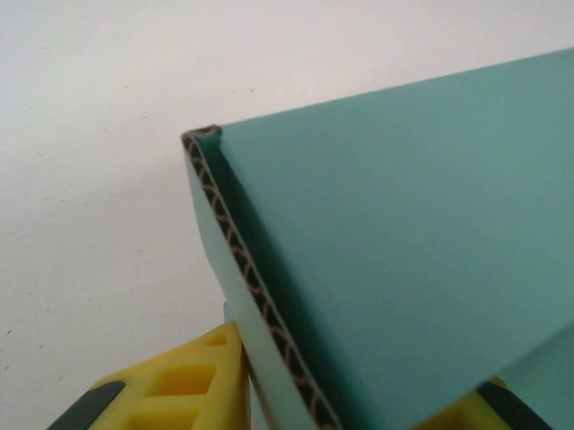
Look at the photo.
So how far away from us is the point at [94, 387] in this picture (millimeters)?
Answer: 63 mm
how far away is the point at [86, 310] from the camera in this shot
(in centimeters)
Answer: 12.8 cm
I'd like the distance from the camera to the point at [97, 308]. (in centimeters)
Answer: 12.9 cm
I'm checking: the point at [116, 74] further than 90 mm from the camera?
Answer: yes
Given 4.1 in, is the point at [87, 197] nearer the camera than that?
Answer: no
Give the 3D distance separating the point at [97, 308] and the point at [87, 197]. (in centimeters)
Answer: 5.1 cm
